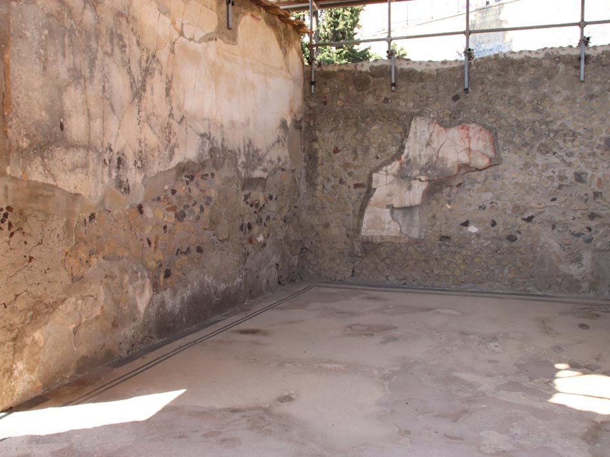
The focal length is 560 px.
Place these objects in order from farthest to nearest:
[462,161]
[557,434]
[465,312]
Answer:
[462,161] → [465,312] → [557,434]

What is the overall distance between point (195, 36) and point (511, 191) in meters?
2.66

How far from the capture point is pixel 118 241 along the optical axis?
280cm

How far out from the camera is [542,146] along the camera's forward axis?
4300mm

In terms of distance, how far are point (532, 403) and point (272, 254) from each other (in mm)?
2607

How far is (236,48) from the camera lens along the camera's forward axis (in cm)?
386

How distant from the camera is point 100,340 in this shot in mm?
2710

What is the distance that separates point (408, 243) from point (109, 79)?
282cm

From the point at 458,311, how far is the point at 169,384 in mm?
2138

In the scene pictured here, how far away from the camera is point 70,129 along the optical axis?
8.17 ft

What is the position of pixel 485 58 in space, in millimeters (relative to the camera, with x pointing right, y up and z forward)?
(1442, 1362, 4417)

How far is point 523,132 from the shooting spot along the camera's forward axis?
14.2 ft

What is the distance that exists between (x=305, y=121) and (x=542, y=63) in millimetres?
1992

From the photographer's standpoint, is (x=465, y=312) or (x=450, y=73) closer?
(x=465, y=312)

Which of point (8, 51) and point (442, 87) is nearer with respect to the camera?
point (8, 51)

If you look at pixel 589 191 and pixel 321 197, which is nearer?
pixel 589 191

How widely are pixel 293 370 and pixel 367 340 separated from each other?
62 cm

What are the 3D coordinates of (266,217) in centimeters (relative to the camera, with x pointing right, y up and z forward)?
(-31, 9, 439)

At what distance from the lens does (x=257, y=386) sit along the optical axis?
248cm

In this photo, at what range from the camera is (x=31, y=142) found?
2.29 meters

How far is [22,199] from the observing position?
7.42 feet

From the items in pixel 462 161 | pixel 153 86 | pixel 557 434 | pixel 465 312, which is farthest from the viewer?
pixel 462 161

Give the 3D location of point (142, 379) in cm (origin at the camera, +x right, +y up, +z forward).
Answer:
(-75, -70, 257)
